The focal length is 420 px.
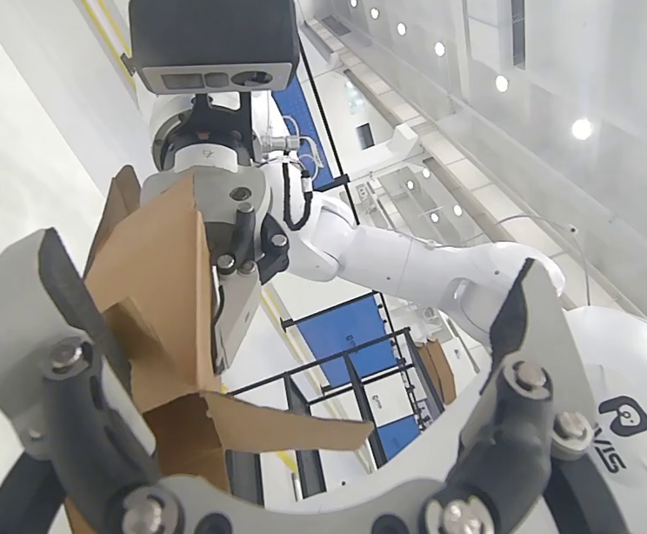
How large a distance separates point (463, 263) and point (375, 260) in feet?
0.391

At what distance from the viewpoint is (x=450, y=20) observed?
17.090 feet

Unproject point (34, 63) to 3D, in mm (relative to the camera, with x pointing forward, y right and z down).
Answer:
(1608, -1216, -851)

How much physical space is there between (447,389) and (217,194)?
1.882m

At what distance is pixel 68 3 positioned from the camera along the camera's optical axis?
2087mm

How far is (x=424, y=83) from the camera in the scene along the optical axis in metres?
6.387

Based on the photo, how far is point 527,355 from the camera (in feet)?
0.298

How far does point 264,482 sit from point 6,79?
7.926 ft

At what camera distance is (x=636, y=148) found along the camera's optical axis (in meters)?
3.838

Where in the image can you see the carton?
[158,297]

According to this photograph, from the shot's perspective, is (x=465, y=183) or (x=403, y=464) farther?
(x=465, y=183)

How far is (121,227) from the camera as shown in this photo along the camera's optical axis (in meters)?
0.216

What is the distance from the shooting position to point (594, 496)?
0.246 feet

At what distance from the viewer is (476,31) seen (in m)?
5.019

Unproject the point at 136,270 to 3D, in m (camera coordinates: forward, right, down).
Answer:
(0.184, -0.084, 0.001)

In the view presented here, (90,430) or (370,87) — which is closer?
(90,430)

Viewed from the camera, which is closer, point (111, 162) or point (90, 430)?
point (90, 430)

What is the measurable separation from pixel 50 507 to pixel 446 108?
22.776 ft
